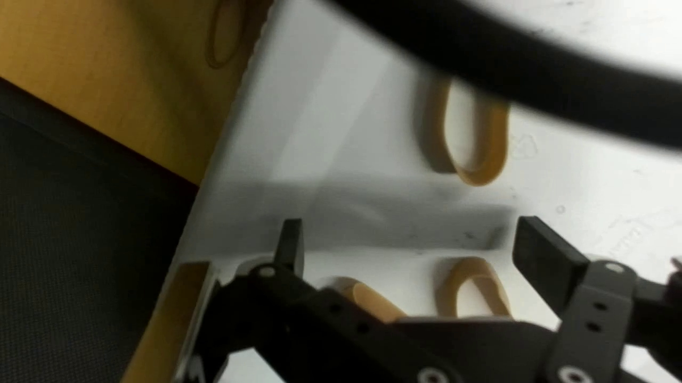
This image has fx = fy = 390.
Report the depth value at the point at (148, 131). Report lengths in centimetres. Roughly 31.6 centimetres
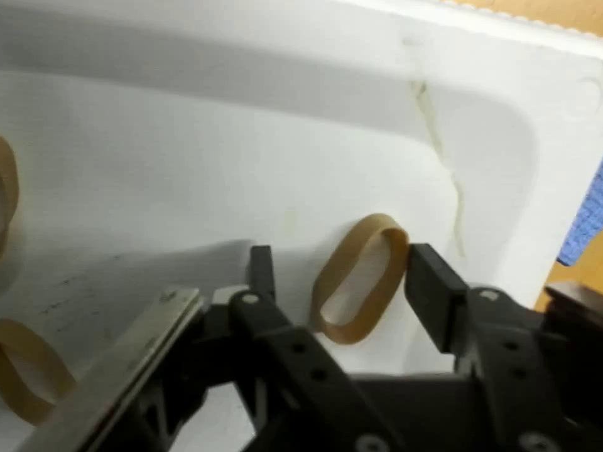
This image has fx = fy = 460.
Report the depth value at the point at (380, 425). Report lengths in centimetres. Roughly 7.4 centimetres
